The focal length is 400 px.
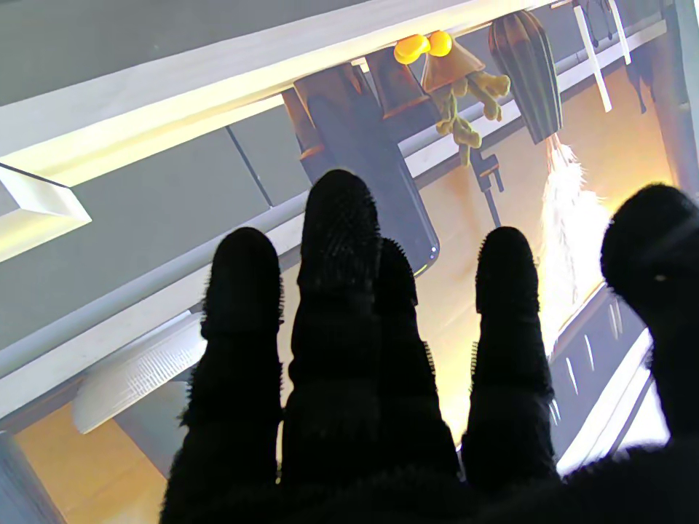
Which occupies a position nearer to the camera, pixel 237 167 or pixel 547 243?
pixel 237 167

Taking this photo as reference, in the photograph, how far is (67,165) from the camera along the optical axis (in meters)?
0.34

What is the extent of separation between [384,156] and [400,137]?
0.109 ft

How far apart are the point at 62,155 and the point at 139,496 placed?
30.3 centimetres

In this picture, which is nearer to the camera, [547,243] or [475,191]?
[475,191]

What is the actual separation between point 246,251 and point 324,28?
405 mm

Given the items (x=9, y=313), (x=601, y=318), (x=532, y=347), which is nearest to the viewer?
(x=532, y=347)

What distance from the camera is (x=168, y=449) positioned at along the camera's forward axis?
15.29 inches

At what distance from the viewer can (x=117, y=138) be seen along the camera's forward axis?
1.163ft

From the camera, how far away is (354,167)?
0.45 m

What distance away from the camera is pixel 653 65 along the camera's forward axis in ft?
2.39

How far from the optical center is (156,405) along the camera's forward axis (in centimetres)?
38.0

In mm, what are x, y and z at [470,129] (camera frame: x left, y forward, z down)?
(-166, 525, -181)

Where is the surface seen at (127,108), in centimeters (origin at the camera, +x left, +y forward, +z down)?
(18.4, 35.6, -13.0)

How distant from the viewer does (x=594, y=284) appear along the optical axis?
68.7cm

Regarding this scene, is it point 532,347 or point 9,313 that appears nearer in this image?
point 532,347

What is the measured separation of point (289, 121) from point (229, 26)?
0.10 m

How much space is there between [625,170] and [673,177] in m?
0.22

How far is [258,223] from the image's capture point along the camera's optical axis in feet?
1.34

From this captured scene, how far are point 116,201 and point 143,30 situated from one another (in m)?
0.15

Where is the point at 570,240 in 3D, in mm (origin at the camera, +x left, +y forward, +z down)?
(-382, 647, -37)

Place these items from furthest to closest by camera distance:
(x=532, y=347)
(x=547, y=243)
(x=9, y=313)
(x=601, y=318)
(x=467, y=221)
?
(x=601, y=318) → (x=547, y=243) → (x=467, y=221) → (x=9, y=313) → (x=532, y=347)

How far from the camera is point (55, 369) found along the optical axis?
347 mm
